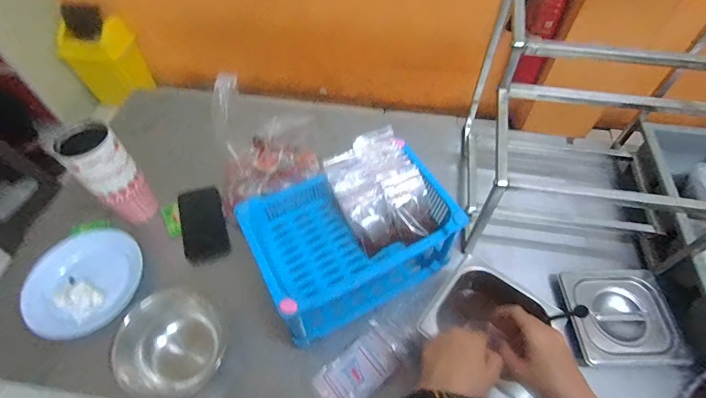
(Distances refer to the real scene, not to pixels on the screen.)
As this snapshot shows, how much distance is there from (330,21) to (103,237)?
1.78 m

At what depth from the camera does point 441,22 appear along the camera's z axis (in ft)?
6.23

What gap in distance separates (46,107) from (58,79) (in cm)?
17.1

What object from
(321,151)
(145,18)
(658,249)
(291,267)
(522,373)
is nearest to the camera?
(522,373)

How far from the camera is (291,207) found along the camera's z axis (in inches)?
24.44

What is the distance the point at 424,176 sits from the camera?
63.0cm

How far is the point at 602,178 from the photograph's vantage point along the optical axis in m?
0.89

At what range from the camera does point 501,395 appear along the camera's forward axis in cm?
54.2

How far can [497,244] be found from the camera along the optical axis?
2.532 ft

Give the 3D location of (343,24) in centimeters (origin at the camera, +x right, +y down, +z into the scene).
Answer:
(-5.4, -96.7, 214.3)

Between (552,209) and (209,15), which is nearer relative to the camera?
(552,209)

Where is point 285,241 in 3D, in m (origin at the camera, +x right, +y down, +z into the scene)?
(-0.106, 0.067, 0.607)

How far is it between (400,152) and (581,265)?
0.43 metres

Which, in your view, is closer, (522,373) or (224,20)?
(522,373)

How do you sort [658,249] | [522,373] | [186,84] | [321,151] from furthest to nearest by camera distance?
[186,84] > [321,151] > [658,249] > [522,373]

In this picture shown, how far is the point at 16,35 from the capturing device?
185.1 cm

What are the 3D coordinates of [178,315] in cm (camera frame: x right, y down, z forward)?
(-28.9, 19.3, 64.2)

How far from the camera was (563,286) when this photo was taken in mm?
718

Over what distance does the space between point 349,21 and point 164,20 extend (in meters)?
0.99

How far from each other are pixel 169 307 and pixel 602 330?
73.7 centimetres

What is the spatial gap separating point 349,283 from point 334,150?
0.69 m

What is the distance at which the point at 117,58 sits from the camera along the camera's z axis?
2.13 m

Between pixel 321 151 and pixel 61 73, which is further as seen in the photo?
pixel 61 73
